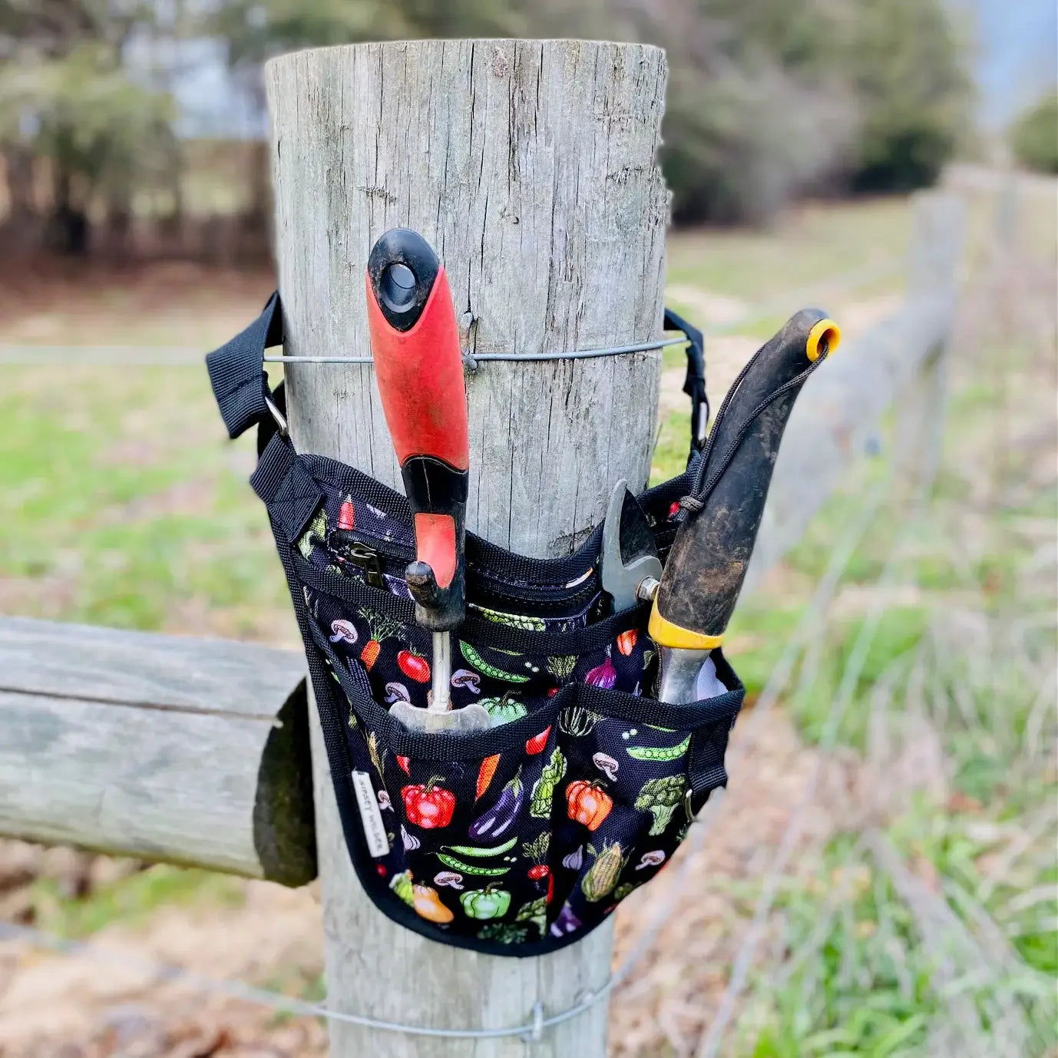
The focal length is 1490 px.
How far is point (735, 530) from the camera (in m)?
0.521
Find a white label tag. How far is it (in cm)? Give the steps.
Pixel: (370, 814)
Edge pixels: (358, 772), (381, 855)
Size in the image = sqrt((381 - 358)^2 + (855 - 772)^2) = 86 px
Actual size ≈ 3.3 cm
Depth = focal length * actual size / size in the image = 1490 * 3.3 / 86 = 57.2 cm
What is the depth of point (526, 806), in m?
0.543
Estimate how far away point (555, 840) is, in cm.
56.5
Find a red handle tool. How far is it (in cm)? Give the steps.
Pixel: (424, 411)
Edge pixels: (402, 227), (450, 627)
Size in the image = sqrt((450 - 402)^2 + (627 - 227)^2) = 403 px
Actual size ≈ 12.4 cm
Depth = focal length * actual size / size in the image = 1490 * 12.4 / 403 = 45.8 cm
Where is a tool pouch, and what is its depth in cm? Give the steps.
Pixel: (518, 660)
Edge pixels: (212, 353), (624, 893)
Size in the image = sqrt((624 - 212)^2 + (893 - 353)^2) = 679 px
Actual size ≈ 24.8 cm
Depth = focal length * actual size / size in the image = 1490 * 24.8 / 679 = 54.4 cm
